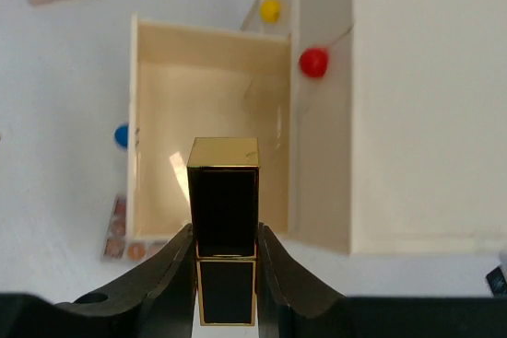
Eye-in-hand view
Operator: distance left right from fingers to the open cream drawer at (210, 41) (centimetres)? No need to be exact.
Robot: Around 2 cm to the left.
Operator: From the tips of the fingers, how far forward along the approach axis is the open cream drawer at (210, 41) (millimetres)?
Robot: The open cream drawer at (210, 41) is 182 mm ahead.
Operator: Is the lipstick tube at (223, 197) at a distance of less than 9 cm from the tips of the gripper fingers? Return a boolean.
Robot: True
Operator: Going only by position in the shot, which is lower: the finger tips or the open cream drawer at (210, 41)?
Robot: In the shot, the finger tips appear lower than the open cream drawer at (210, 41).
